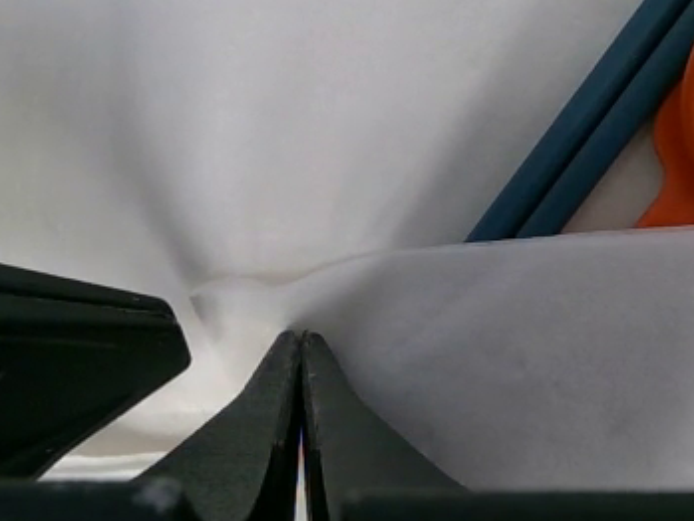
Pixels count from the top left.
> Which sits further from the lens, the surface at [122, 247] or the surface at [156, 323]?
the surface at [122, 247]
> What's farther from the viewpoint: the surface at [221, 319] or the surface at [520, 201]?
the surface at [221, 319]
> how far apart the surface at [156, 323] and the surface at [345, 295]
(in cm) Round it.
3 cm
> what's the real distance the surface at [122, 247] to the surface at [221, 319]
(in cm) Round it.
3 cm
